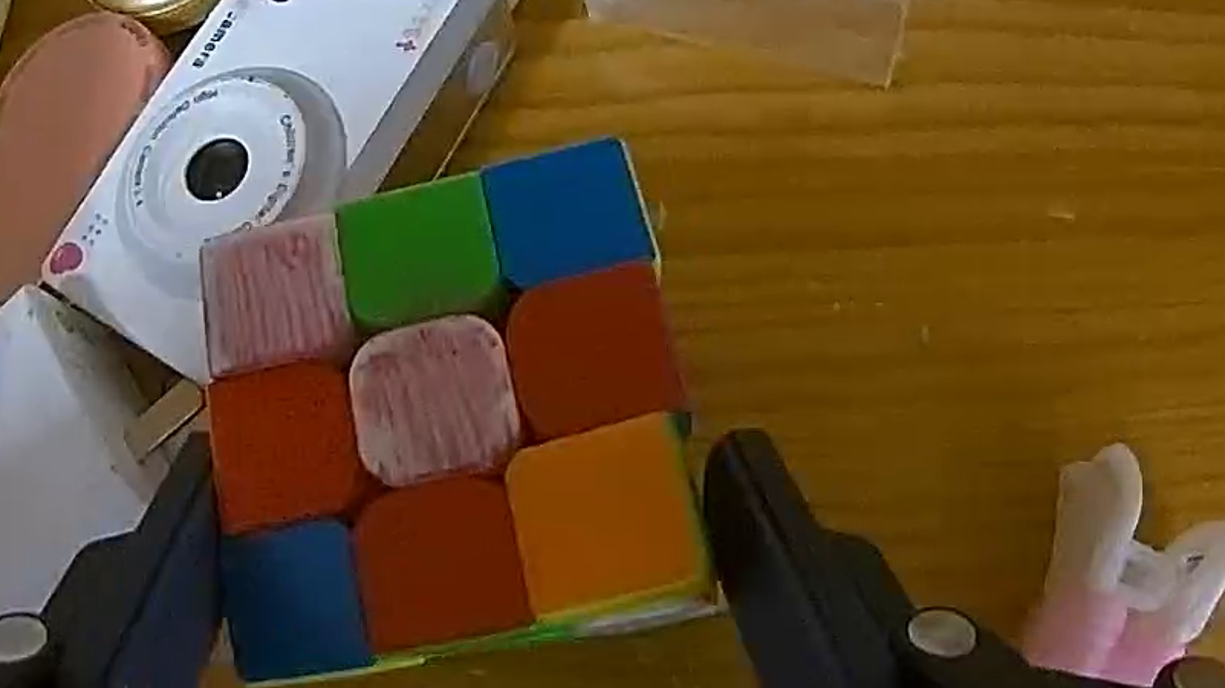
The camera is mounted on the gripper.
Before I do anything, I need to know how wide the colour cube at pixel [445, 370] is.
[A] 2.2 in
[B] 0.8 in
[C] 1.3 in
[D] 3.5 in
A
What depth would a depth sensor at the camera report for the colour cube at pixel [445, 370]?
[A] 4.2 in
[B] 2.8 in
A
